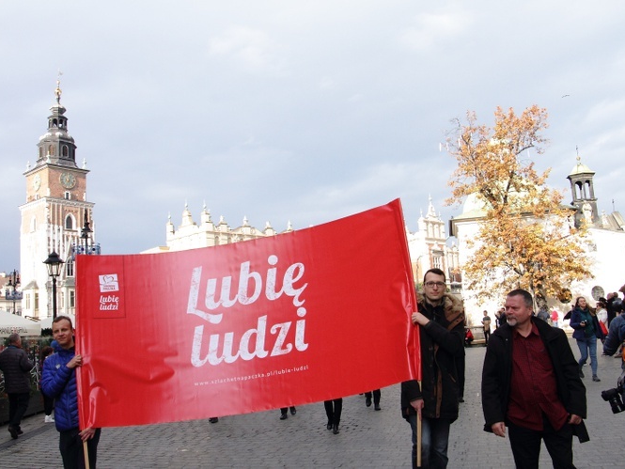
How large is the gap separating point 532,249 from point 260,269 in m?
30.1

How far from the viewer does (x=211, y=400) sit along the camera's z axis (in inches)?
201

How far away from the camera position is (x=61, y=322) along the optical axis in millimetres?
5373

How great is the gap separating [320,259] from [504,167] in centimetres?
3045

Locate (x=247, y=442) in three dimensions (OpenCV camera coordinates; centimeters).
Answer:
(-101, 322, 923)

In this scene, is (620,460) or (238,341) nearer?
(238,341)

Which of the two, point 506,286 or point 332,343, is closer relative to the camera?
point 332,343

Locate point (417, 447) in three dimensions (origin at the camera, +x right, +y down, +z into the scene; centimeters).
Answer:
(81, 163, 456)

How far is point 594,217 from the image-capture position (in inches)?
2631

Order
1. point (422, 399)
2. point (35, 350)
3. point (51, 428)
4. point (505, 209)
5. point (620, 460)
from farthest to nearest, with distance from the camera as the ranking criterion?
point (505, 209)
point (35, 350)
point (51, 428)
point (620, 460)
point (422, 399)

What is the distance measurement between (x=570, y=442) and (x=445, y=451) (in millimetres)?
970

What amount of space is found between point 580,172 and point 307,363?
212ft

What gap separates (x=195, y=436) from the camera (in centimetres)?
1015

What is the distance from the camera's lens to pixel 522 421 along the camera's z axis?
455 cm

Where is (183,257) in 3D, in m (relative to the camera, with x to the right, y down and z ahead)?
(-1.16, 0.21, 5.37)

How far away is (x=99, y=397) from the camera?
516 cm

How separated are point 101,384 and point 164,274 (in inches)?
42.8

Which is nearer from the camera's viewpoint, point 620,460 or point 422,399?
point 422,399

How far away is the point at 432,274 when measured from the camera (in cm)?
506

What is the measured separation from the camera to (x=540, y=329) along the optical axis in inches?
182

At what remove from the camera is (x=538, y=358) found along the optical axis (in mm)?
4567

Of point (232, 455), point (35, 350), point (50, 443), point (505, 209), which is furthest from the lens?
point (505, 209)

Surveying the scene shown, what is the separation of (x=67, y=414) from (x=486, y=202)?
32.8m
